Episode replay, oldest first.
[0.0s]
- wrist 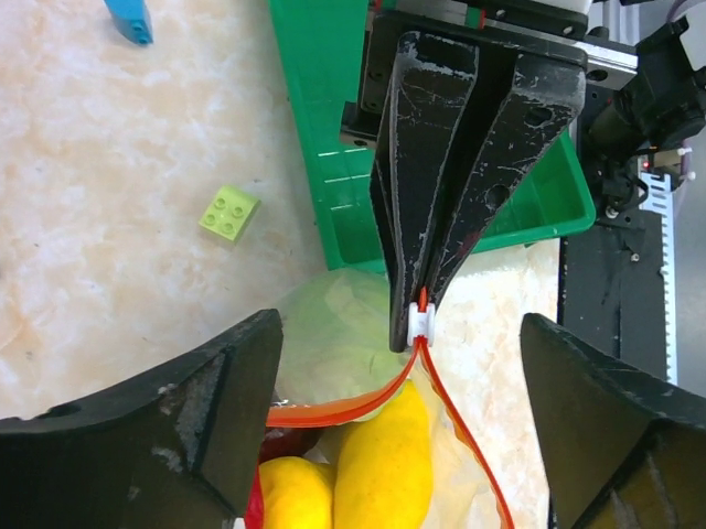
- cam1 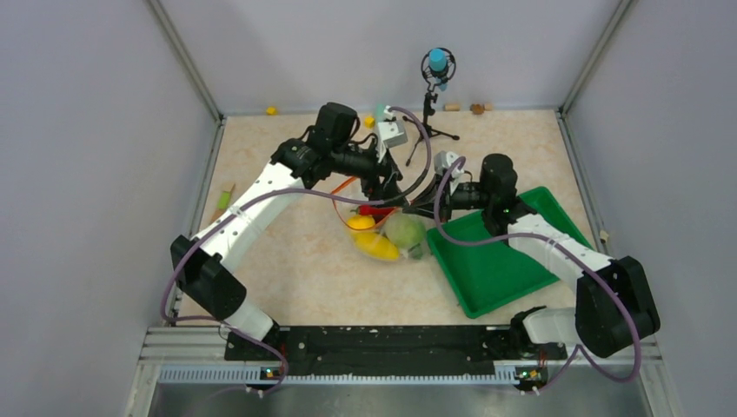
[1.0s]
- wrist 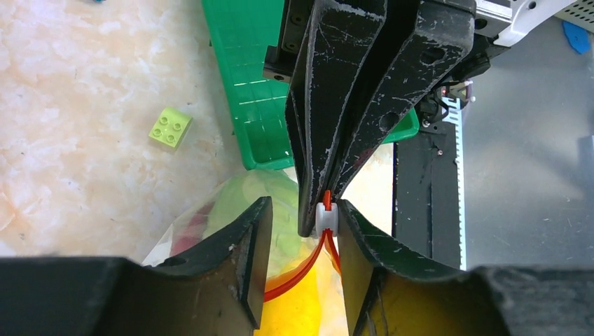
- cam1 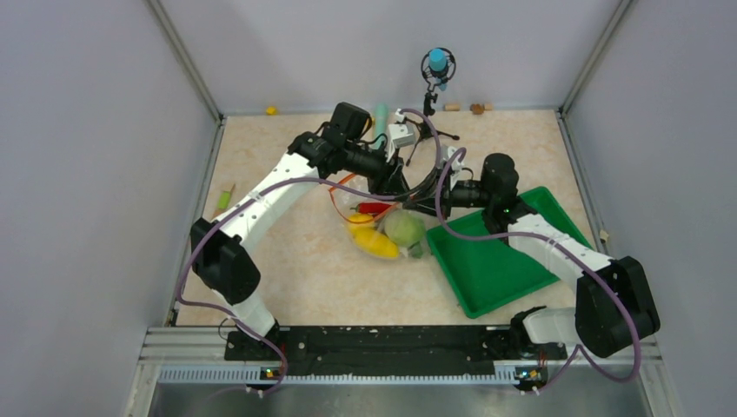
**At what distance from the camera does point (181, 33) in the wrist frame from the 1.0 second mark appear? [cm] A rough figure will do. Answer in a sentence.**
The camera is separated from point (181, 33) in the wrist frame from the 1.0 second mark by 40 centimeters.

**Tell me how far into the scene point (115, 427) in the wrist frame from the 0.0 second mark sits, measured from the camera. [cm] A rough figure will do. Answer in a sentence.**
The distance between the lens and point (115, 427) in the wrist frame from the 0.0 second mark is 7 centimeters.

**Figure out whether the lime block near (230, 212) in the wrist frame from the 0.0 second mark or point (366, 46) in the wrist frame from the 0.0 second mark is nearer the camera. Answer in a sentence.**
In the depth comparison of point (366, 46) in the wrist frame from the 0.0 second mark and the lime block near (230, 212) in the wrist frame from the 0.0 second mark, the closer one is point (366, 46) in the wrist frame from the 0.0 second mark.

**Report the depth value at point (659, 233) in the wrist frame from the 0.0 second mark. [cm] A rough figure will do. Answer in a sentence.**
Point (659, 233) in the wrist frame from the 0.0 second mark is at a depth of 48 centimeters.

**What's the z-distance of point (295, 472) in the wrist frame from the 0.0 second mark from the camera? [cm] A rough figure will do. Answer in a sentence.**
The distance from the camera to point (295, 472) in the wrist frame from the 0.0 second mark is 29 centimeters.

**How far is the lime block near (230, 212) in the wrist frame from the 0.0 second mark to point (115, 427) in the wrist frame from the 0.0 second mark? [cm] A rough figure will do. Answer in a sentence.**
The distance of the lime block near (230, 212) in the wrist frame from the 0.0 second mark from point (115, 427) in the wrist frame from the 0.0 second mark is about 36 centimeters.

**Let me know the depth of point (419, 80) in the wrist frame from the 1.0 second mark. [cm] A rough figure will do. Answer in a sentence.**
The distance between the lens and point (419, 80) in the wrist frame from the 1.0 second mark is 11 centimeters.

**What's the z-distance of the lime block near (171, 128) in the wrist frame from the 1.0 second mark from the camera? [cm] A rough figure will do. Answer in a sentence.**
Seen from the camera, the lime block near (171, 128) in the wrist frame from the 1.0 second mark lies at a depth of 35 centimeters.

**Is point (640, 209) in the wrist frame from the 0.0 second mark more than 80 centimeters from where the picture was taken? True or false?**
False

